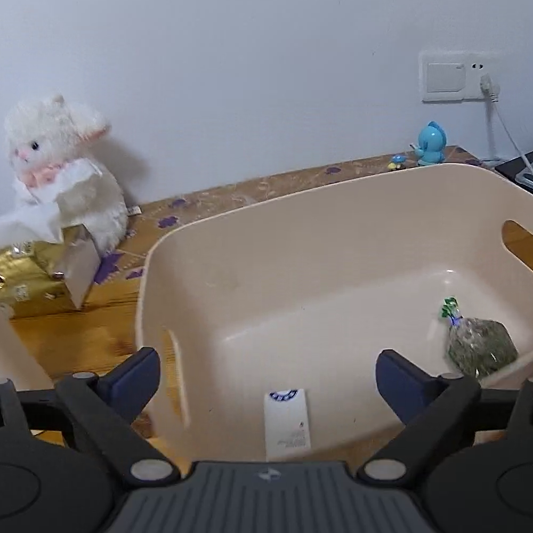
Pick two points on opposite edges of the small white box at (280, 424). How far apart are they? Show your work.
Physical size ≈ 3.3 cm
Opposite edges: (264, 426), (309, 422)
Size in the image = √((309 − 264)² + (426 − 422)²) = 45 px
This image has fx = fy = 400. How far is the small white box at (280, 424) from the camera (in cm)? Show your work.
Distance = focal length × physical size / size in the image = 400 × 3.3 / 45 = 29.3 cm
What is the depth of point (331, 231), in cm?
33.7
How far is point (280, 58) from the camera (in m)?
0.533
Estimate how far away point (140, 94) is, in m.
0.524
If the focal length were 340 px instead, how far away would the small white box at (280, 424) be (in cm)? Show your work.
Distance = focal length × physical size / size in the image = 340 × 3.3 / 45 = 24.9 cm
